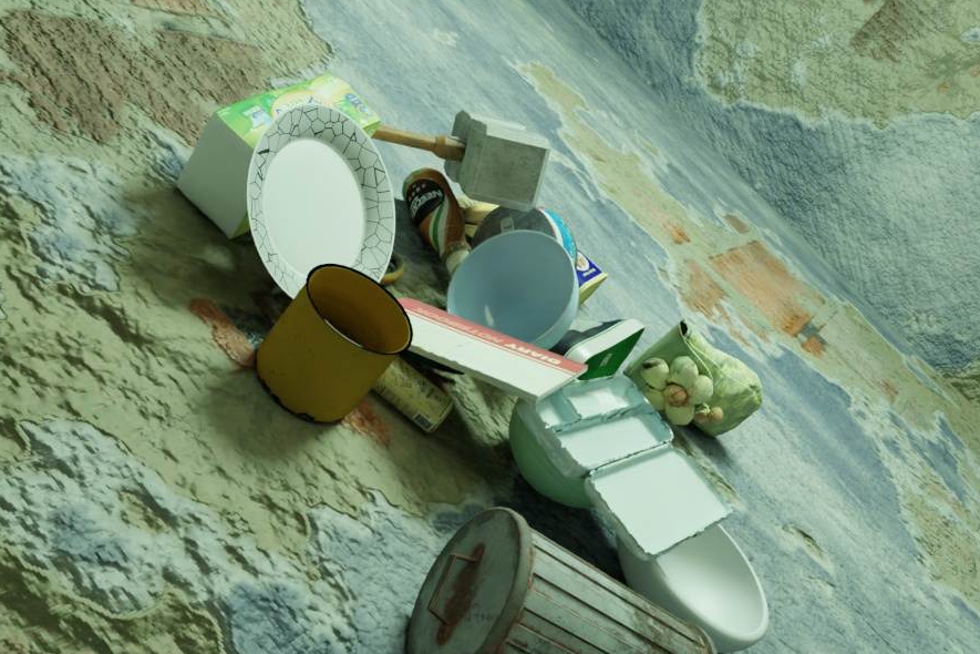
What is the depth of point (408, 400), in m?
0.91
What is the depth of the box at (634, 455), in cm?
95.7
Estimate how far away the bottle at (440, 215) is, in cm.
121.7
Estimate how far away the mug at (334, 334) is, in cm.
85.7
